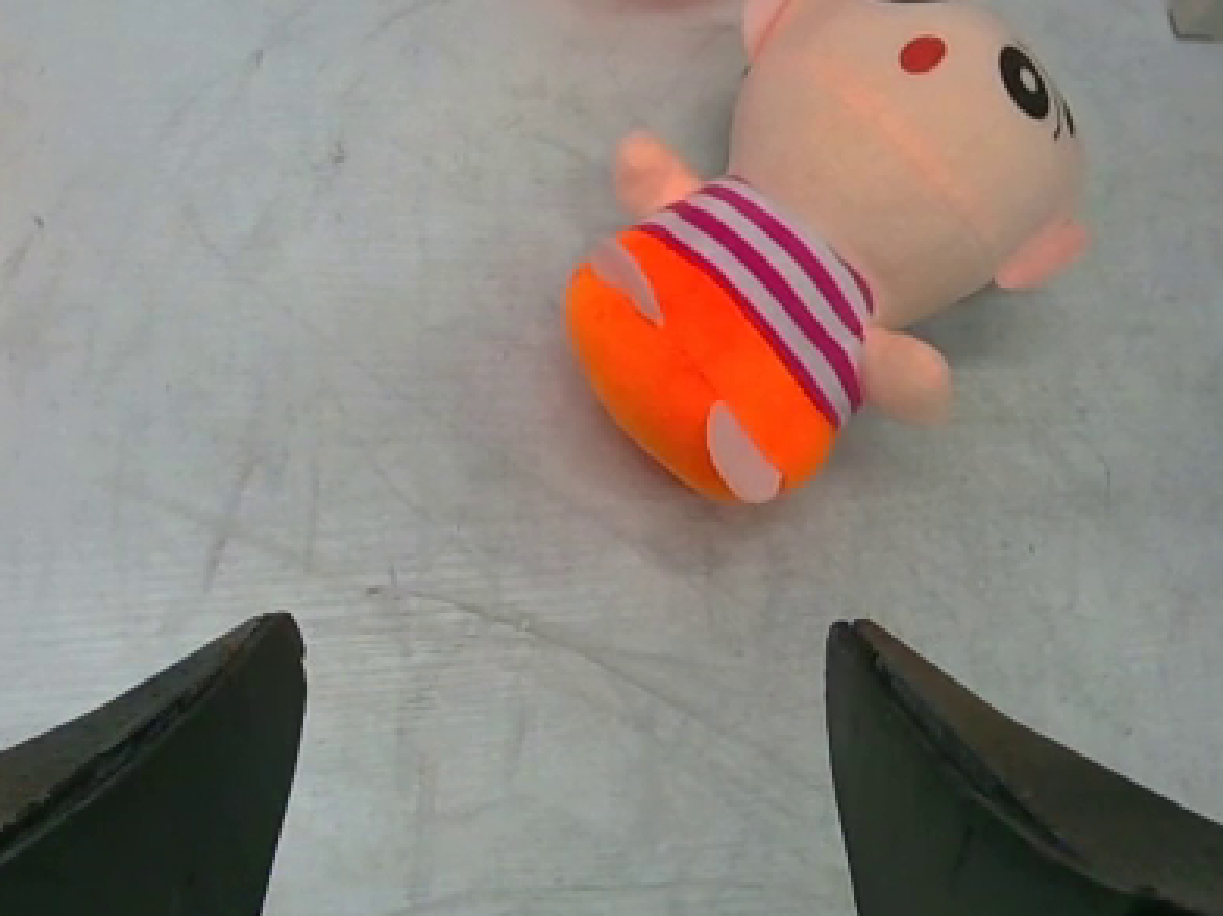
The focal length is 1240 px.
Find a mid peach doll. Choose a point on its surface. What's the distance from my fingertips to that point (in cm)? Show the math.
Where the fingertips would meet: pixel (568, 643), depth ≈ 14.9 cm
Mid peach doll: pixel (905, 151), depth ≈ 33.0 cm
Forward = object depth − fingertip depth = 33.0 − 14.9 = 18.1 cm
Right of the fingertips ≈ 8.4 cm
Down from the fingertips ≈ -11.1 cm
Distance = √(forward² + right² + down²) = √(18.1² + 8.4² + (-11.1)²) = 22.8 cm
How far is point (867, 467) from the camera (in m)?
0.403
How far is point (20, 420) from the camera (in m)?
0.368
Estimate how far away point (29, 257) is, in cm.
38.0
